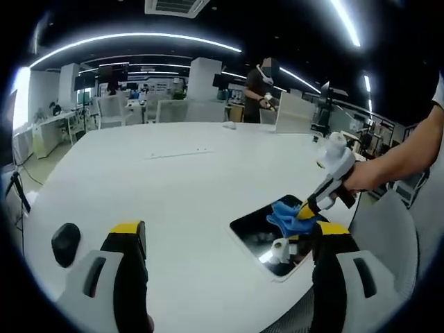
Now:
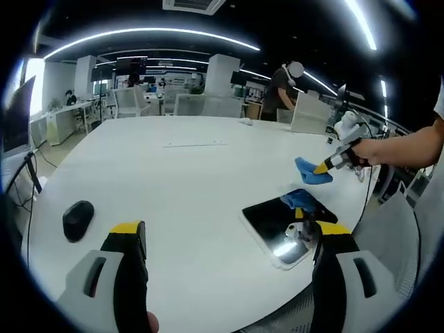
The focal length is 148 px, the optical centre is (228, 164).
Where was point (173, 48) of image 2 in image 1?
[155, 53]
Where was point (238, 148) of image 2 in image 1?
[222, 155]
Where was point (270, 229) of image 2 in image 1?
[259, 241]
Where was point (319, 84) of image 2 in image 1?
[301, 83]
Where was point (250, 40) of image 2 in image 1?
[232, 42]
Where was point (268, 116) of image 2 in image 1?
[251, 117]
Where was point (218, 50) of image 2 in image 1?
[199, 54]
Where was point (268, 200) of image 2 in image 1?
[256, 211]
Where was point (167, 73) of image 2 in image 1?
[149, 79]
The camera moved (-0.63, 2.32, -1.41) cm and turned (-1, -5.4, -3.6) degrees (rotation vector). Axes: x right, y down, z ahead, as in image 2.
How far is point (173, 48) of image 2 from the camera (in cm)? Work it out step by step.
Same point in image 1: (155, 53)
Lens distortion: too large to triangulate
Estimated depth ≈ 382.0 cm
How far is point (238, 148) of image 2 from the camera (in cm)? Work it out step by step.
Same point in image 1: (222, 155)
Lens distortion: small
Without the rotation = (222, 155) rotated by (1, 5.4, 3.6) degrees = (237, 152)
Parallax in y = 152 - 148 = 4 px, too small to triangulate
Estimated depth ≈ 67.4 cm
